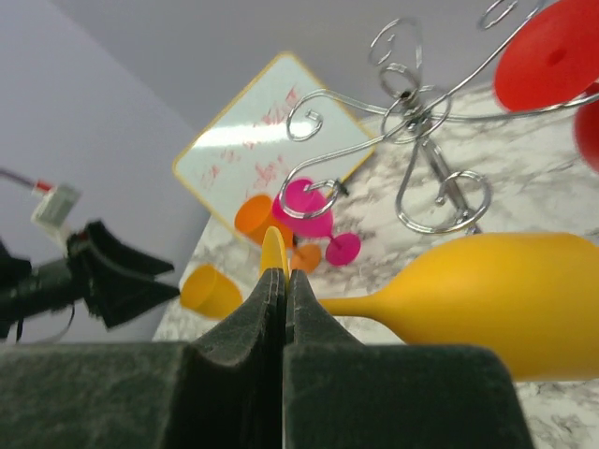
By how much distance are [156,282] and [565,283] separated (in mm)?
393

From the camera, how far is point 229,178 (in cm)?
77.2

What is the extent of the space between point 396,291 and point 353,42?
680 mm

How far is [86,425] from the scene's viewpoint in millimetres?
29

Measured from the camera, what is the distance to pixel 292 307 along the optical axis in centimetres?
9.8

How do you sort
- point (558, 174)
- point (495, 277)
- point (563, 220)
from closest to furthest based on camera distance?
point (495, 277) < point (563, 220) < point (558, 174)

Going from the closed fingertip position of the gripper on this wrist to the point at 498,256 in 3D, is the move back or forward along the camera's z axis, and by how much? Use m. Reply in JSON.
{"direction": "forward", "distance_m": 0.021}

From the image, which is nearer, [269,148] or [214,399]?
[214,399]

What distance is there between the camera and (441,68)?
0.727 m

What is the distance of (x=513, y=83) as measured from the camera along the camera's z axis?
0.772ft

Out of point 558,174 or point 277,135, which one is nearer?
point 558,174

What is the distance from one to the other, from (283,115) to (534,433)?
65.5cm

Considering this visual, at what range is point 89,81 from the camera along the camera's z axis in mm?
881

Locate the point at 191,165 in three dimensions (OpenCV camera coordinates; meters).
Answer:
(-0.234, -0.131, 0.772)

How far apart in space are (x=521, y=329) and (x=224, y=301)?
501mm

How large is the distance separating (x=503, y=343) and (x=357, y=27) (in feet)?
2.253

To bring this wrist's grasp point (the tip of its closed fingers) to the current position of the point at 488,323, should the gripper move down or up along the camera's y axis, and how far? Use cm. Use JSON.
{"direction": "down", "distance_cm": 2.3}

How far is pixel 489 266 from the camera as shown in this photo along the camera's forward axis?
0.167 meters

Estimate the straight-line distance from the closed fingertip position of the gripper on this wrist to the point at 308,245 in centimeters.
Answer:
60.5

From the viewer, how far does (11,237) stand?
73.2cm

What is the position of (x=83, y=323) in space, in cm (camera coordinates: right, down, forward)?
(-49.3, 21.7, 81.9)

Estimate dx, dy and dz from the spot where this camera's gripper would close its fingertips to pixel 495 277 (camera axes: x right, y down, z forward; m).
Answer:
(0.093, 0.003, 0.015)

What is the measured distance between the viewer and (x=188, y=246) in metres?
1.046

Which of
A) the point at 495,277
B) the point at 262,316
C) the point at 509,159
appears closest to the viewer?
the point at 262,316

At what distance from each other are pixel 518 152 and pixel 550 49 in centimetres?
42.2

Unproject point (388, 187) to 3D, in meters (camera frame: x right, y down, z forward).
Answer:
(0.169, -0.077, 0.716)

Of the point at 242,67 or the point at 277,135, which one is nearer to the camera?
the point at 277,135
